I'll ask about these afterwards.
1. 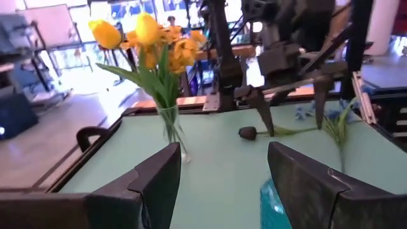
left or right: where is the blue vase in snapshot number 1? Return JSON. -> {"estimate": "right"}
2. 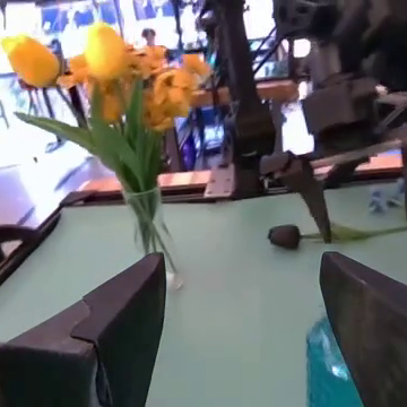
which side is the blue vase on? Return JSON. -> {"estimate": "right"}
